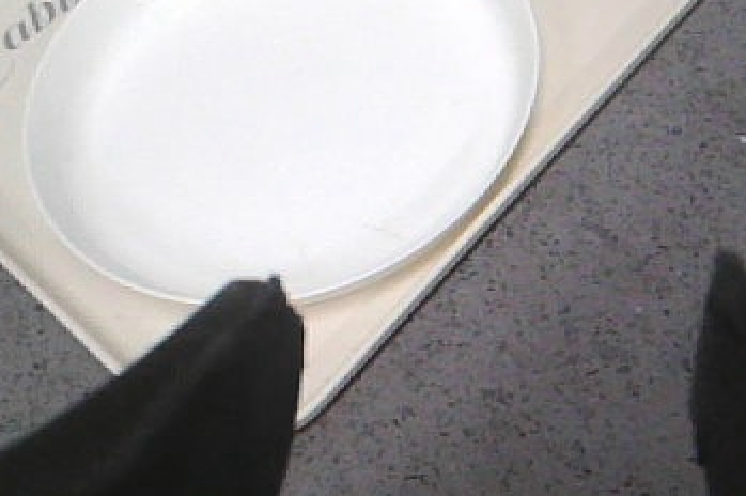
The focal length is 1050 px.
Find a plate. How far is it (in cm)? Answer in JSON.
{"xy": [293, 86], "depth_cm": 39.1}
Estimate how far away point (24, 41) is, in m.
0.42
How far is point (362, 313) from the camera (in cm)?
33.6
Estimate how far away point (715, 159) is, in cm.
36.1
